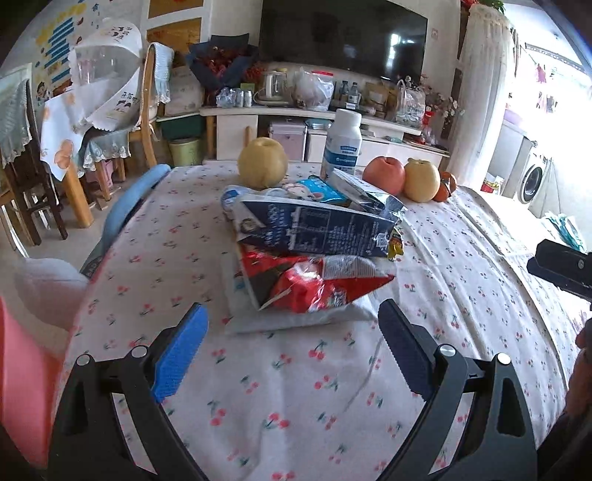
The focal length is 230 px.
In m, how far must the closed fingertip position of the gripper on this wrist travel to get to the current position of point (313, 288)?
0.02

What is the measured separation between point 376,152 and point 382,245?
138.6 cm

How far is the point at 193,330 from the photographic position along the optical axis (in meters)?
0.09

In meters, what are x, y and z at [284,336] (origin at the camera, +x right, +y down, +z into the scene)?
(-0.007, 0.076, 0.171)

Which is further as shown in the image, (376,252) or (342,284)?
(376,252)

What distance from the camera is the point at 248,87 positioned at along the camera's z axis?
113.2 centimetres

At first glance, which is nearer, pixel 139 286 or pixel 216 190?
pixel 139 286

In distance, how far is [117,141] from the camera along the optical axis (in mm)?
881

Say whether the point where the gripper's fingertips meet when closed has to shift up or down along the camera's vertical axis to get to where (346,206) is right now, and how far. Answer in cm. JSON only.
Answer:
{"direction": "up", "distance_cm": 7.2}

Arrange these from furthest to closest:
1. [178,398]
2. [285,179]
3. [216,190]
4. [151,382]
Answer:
[285,179] > [216,190] > [178,398] > [151,382]

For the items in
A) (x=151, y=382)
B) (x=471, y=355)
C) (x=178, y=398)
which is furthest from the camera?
(x=471, y=355)

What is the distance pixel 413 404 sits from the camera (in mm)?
124

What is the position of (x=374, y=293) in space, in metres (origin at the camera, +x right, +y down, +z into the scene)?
(0.081, 0.052, 0.211)

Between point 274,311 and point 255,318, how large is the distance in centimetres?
1.6

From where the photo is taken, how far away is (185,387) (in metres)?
0.13

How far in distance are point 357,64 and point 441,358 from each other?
5.643 feet

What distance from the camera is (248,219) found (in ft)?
0.52

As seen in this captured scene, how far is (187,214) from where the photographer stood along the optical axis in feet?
0.94

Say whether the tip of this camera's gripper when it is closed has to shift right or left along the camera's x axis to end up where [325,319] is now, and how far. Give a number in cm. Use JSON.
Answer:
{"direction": "right", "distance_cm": 2.6}

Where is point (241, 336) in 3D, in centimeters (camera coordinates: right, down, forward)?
(-4.1, 7.6, 16.6)

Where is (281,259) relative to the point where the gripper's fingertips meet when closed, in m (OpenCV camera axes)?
(-0.008, -0.022, 0.029)

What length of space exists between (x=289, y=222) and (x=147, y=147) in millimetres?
1283

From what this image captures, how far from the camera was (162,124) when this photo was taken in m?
1.11

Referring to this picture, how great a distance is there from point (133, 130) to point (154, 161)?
239 mm

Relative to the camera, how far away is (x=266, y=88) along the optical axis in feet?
3.49

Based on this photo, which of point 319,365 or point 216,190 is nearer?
point 319,365

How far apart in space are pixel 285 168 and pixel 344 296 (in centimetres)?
24.2
